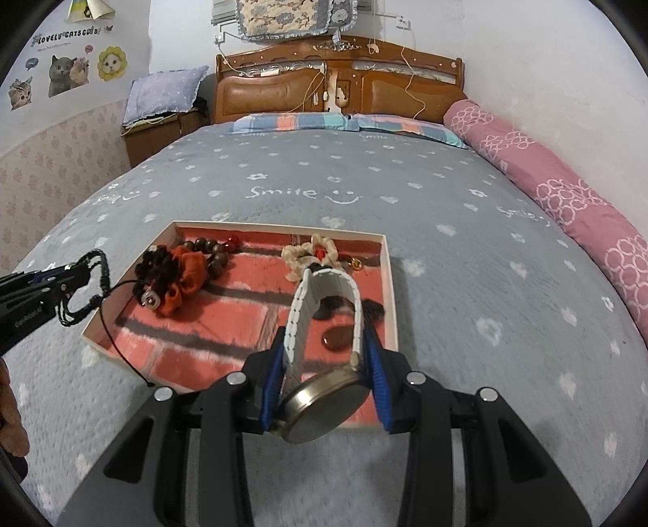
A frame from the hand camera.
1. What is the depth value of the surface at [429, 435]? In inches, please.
Looks like 1.9 inches.
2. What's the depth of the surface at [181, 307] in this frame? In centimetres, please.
Roughly 26.0 centimetres from the viewpoint.
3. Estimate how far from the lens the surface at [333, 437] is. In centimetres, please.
That's 16.6 centimetres.
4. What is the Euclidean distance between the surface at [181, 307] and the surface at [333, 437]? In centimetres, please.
That's roughly 21.9 centimetres.
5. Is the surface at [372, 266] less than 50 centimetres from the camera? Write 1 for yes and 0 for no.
1
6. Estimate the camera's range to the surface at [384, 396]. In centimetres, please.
It's roughly 7.1 centimetres from the lens.
